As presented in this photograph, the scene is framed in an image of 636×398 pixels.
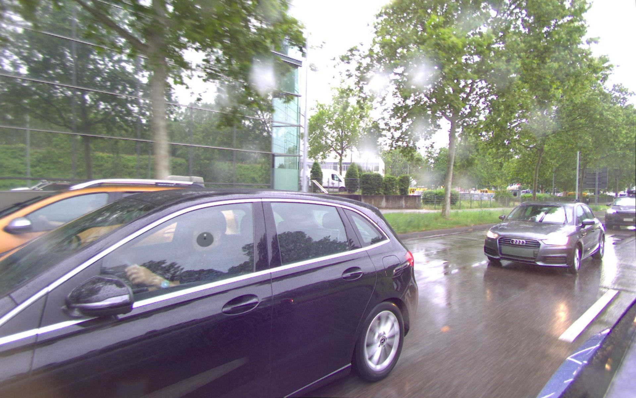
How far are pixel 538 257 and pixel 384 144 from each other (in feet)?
44.4

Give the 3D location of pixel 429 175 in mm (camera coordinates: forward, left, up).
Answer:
(48985, -17305, 2742)

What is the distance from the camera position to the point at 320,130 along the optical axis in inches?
1550

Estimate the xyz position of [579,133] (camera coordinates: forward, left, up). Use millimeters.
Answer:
(27327, -22053, 4951)

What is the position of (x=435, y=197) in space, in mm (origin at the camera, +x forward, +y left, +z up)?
(34755, -12826, -238)

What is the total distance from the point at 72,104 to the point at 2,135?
8.90ft

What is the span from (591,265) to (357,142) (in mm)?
36421

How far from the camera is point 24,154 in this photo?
529 inches

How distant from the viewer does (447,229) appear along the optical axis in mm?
13716

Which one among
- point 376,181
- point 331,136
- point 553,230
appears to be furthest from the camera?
point 331,136

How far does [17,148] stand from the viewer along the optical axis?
43.6 feet

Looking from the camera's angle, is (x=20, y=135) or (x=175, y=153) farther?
(x=175, y=153)

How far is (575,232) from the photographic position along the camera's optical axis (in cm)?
647

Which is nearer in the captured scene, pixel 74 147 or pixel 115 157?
pixel 74 147

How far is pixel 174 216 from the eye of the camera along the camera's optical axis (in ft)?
5.89

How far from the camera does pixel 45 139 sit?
13832mm

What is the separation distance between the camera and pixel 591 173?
4229 centimetres

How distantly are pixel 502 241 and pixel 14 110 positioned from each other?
17669 mm

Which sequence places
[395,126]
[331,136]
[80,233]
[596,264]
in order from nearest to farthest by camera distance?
[80,233] → [596,264] → [395,126] → [331,136]

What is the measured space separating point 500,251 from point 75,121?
16.8 meters

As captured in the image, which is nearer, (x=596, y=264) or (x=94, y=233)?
(x=94, y=233)

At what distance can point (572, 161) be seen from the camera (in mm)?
36702

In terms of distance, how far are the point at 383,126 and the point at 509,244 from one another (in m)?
11.9
